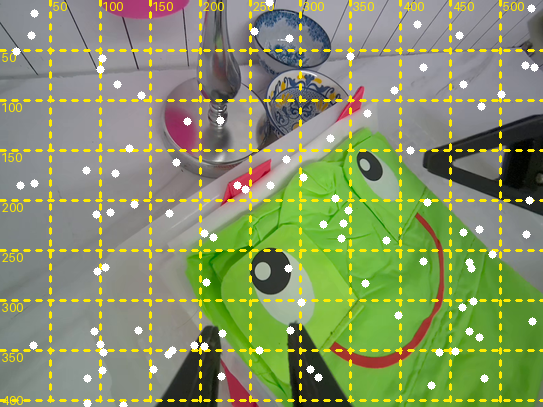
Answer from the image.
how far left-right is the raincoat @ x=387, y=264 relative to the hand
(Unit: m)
right 0.117
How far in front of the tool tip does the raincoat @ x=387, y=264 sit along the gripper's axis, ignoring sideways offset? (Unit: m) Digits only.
0.084
